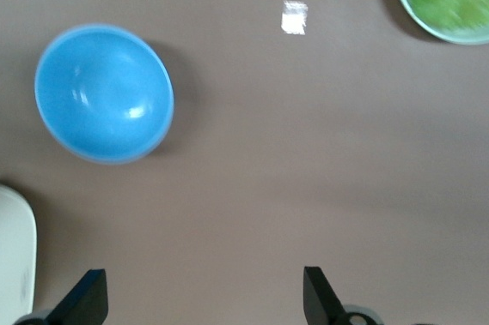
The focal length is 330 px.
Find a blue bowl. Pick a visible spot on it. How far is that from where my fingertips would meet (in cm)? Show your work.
Where the fingertips would meet: at (206, 274), depth ≈ 16.4 cm
Blue bowl: at (103, 91), depth ≈ 37.2 cm
Forward = object depth - fingertip depth = 37.2 - 16.4 = 20.8 cm
Right of the fingertips ≈ -12.9 cm
Down from the fingertips ≈ -12.7 cm
Distance = √(forward² + right² + down²) = √(20.8² + (-12.9)² + (-12.7)²) = 27.6 cm
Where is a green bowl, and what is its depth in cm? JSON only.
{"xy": [459, 37], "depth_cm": 36.0}
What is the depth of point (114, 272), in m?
0.453
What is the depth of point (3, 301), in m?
0.366
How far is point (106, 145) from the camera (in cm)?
36.4
